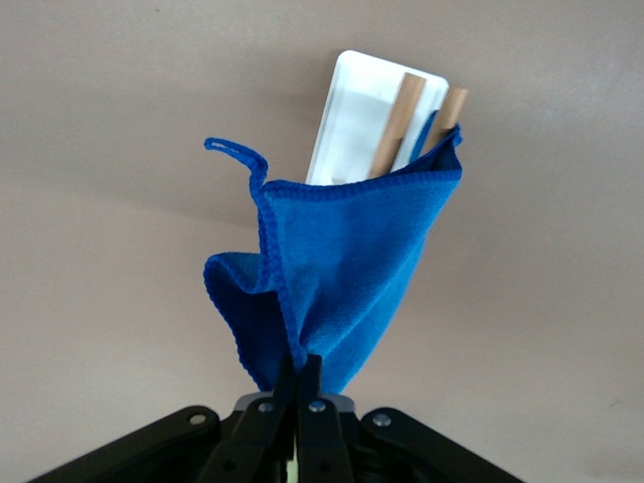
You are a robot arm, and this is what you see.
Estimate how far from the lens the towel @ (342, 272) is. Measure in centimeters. 16.0 centimeters
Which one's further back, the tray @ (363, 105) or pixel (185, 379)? Pixel (185, 379)
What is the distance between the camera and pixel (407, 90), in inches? 9.4 inches
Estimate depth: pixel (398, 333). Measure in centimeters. 50.4 centimeters
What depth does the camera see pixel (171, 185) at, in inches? 15.4 inches
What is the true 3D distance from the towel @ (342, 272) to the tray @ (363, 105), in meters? 0.247 meters
